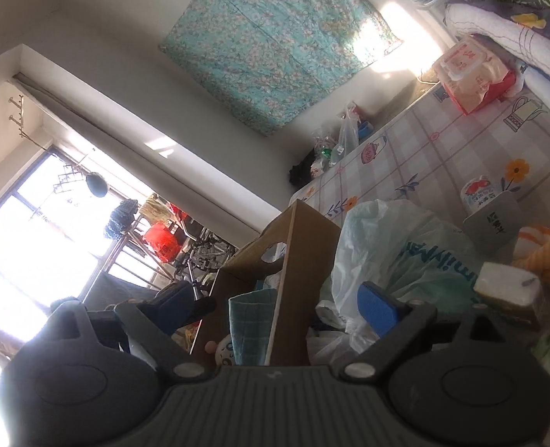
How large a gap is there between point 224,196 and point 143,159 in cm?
63.1

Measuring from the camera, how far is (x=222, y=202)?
198.2 centimetres

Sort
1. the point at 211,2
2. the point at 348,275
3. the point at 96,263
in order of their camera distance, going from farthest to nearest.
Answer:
the point at 96,263 > the point at 211,2 > the point at 348,275

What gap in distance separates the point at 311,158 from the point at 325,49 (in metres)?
0.78

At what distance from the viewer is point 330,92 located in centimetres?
181.1

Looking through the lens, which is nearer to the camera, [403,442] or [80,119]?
[403,442]

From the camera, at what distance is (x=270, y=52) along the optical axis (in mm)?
1694

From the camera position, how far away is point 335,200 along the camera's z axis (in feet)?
2.09

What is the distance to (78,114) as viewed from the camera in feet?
5.35

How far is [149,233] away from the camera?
2356 millimetres

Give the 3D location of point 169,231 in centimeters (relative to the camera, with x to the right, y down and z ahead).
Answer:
(-91.4, 7.3, 242.4)

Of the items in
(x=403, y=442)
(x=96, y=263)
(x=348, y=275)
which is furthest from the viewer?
(x=96, y=263)

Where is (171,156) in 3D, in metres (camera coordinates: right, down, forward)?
(-0.674, -0.435, 1.778)

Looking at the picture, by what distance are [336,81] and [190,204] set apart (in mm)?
1282

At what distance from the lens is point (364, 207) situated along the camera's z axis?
1.068ft

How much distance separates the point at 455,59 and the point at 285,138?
1.83m

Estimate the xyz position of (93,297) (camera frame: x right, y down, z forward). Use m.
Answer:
(-1.657, 0.689, 2.227)

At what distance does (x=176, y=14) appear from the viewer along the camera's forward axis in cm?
158.2

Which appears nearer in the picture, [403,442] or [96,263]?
[403,442]

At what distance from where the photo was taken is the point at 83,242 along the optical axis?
2498mm

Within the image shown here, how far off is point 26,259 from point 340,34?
3.27m

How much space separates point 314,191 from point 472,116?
46.6cm
